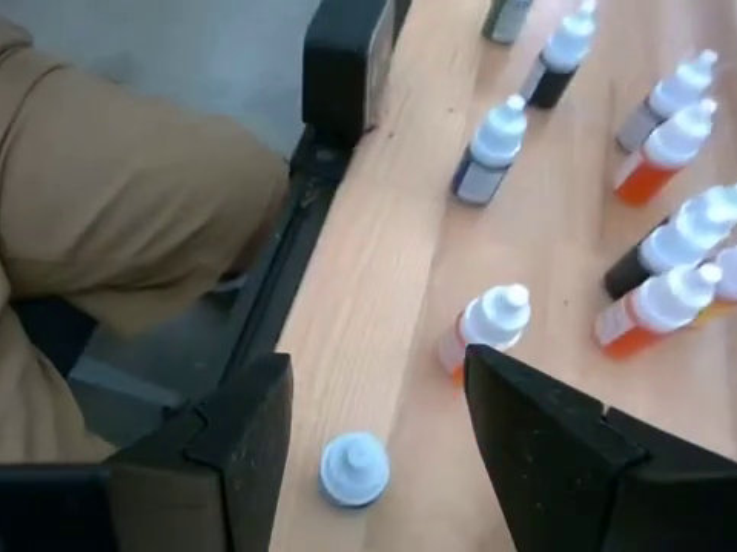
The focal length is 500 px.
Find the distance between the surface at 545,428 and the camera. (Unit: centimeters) 7.6 centimetres.
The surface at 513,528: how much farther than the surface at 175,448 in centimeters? 2.7 centimetres.
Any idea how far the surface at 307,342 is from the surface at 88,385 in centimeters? 76.2 centimetres.
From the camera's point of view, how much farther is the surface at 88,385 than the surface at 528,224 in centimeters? 56.5 centimetres.
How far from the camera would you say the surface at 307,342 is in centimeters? 17.2 centimetres.
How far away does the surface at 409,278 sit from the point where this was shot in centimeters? 19.2 centimetres.
